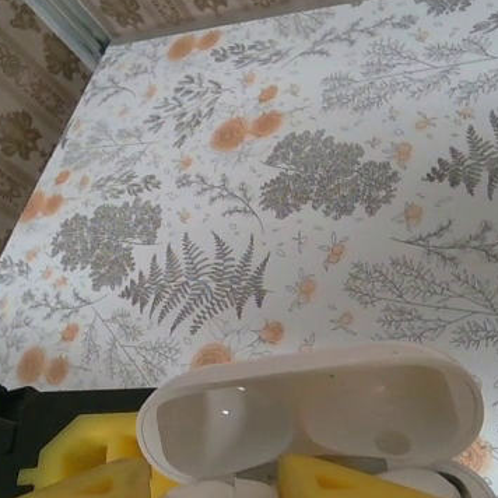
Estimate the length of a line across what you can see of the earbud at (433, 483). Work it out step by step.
Physical size ≈ 1.2 cm
Endpoints: (393, 470), (459, 492)
Size in pixels = √((459 - 393)² + (492 - 470)²) = 70 px
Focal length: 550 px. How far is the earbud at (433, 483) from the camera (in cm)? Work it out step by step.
Distance = focal length · physical size / size in pixels = 550 · 1.2 / 70 = 9.4 cm
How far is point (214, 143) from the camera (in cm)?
55.0
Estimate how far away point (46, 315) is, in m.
0.57
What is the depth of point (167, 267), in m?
0.51
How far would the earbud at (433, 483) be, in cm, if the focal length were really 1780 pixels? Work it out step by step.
Distance = focal length · physical size / size in pixels = 1780 · 1.2 / 70 = 30.5 cm
